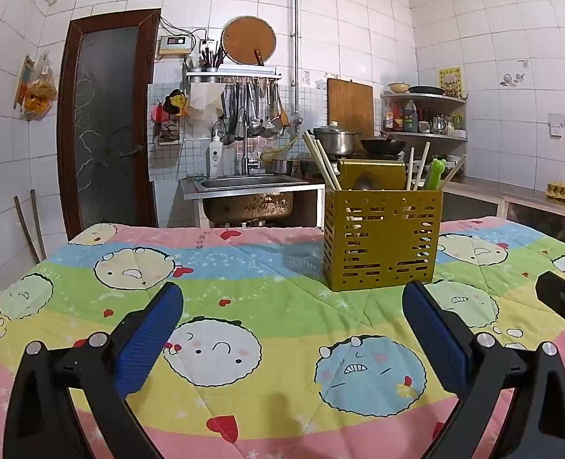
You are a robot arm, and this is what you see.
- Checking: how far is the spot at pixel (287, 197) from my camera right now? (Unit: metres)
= 1.262
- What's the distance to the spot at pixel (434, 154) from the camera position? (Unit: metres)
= 2.053
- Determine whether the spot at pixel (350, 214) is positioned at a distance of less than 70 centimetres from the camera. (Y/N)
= Y.
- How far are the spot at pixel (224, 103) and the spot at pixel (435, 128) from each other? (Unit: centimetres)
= 156.7
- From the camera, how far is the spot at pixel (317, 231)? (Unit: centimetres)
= 52.3
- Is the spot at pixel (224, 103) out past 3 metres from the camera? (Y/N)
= N.
